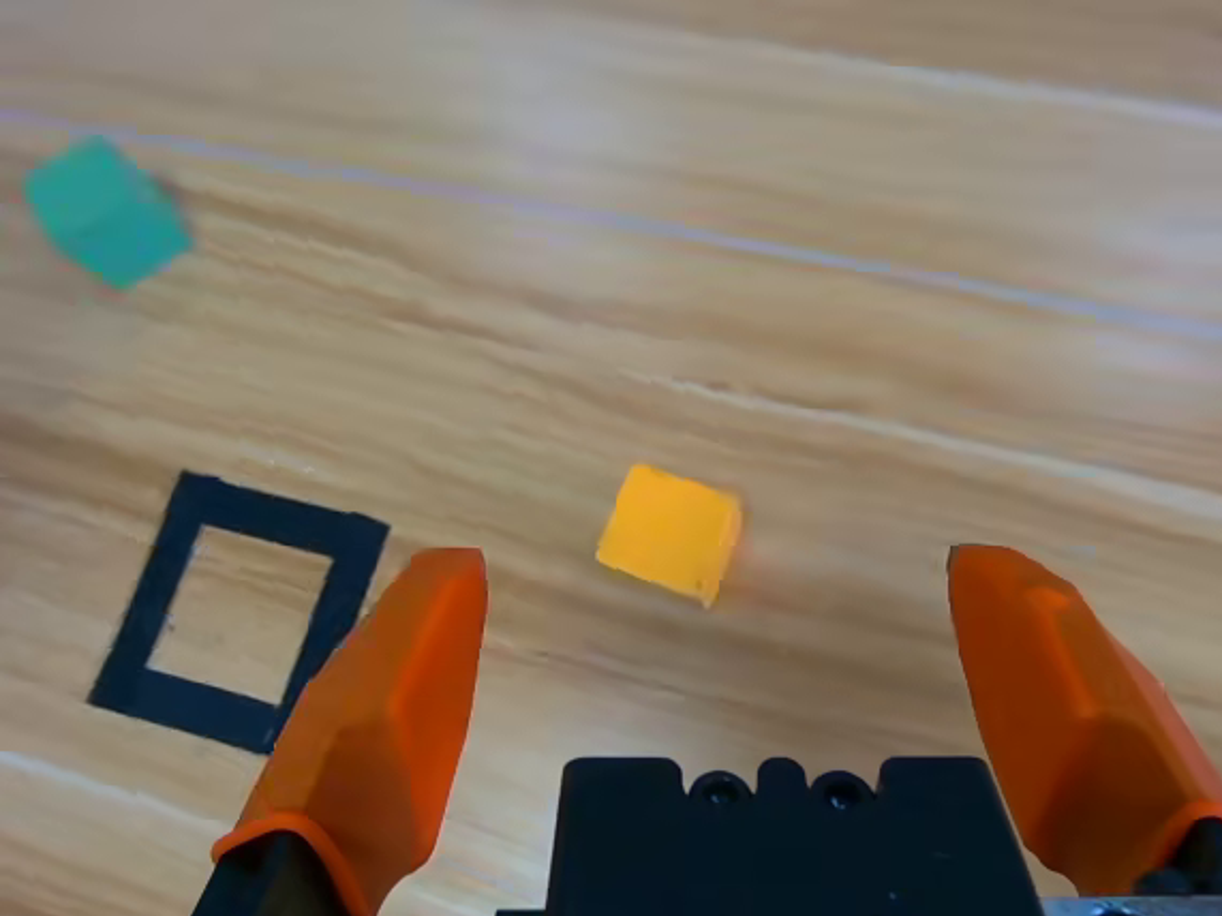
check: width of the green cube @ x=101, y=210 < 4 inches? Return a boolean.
True
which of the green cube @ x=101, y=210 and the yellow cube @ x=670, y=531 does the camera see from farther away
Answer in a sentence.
From the camera's viewpoint, the farther of the green cube @ x=101, y=210 and the yellow cube @ x=670, y=531 is the green cube.
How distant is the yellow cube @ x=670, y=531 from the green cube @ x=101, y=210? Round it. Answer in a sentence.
The green cube @ x=101, y=210 and the yellow cube @ x=670, y=531 are 11 inches apart.
